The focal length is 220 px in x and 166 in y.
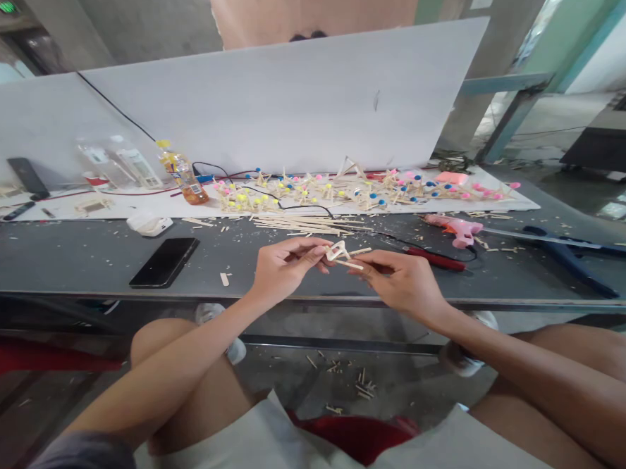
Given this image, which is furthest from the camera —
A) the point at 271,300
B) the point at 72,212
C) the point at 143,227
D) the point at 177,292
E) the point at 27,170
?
the point at 27,170

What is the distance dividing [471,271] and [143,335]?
540 mm

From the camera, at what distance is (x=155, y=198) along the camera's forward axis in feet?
2.387

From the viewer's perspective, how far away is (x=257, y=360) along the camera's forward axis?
89.0cm

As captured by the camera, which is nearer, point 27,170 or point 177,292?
point 177,292

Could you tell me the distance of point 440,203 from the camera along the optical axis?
0.594 meters

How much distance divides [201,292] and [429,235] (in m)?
0.485

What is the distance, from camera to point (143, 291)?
0.404 metres

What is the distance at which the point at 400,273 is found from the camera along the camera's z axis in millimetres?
252

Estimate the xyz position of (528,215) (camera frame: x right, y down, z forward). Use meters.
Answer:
(0.484, -0.057, 0.548)

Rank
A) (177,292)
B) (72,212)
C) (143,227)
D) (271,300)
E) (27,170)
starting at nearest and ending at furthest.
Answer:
(271,300) < (177,292) < (143,227) < (72,212) < (27,170)

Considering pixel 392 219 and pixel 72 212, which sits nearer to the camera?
pixel 392 219

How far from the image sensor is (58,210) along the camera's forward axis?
703 millimetres

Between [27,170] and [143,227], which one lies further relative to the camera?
[27,170]

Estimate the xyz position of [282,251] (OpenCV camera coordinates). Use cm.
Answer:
(-3.9, 2.9, 27.9)

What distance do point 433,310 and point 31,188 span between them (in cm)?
146.8

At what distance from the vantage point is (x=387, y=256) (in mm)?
266

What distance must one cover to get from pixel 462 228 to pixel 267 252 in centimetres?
39.9

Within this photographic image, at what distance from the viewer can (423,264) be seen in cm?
25.7

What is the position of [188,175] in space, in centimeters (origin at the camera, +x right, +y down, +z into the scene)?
(-34.7, -22.0, 60.7)

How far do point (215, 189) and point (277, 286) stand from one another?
2.048ft

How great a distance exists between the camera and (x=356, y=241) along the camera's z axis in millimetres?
488

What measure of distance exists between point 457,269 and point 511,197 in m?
0.342
